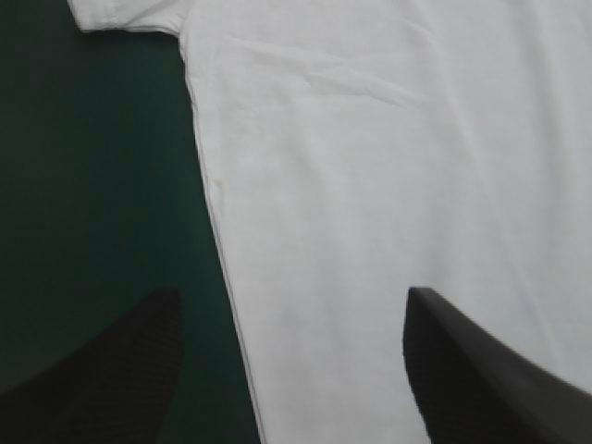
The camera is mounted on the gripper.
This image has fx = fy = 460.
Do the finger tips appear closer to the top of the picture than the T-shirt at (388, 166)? No.
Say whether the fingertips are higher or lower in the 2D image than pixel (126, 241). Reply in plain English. The fingertips are lower in the 2D image.
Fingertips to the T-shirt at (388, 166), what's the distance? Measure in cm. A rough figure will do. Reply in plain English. The gap is 17 centimetres.
